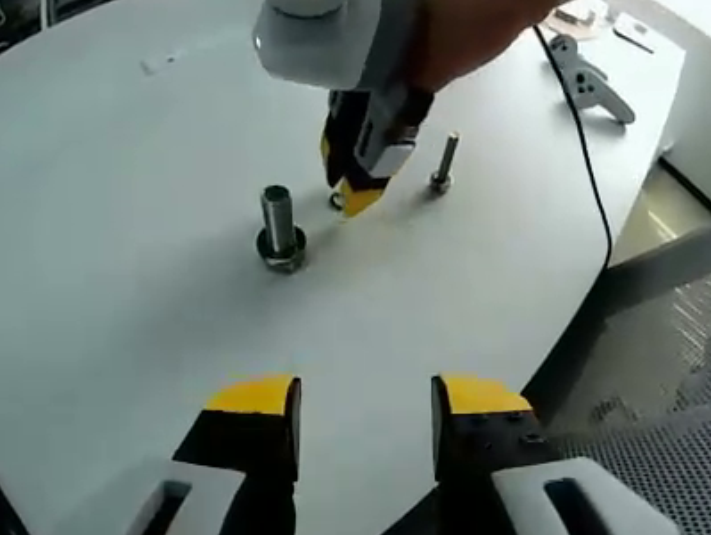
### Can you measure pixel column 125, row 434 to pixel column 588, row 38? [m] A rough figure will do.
About 1.15 m apart.

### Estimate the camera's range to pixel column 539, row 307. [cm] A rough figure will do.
Somewhere near 27 cm.

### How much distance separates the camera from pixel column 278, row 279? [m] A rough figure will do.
0.27 m.

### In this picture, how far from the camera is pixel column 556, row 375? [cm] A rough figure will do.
Estimated at 25 cm.

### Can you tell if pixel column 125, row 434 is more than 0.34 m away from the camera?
no

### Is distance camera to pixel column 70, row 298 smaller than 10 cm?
no

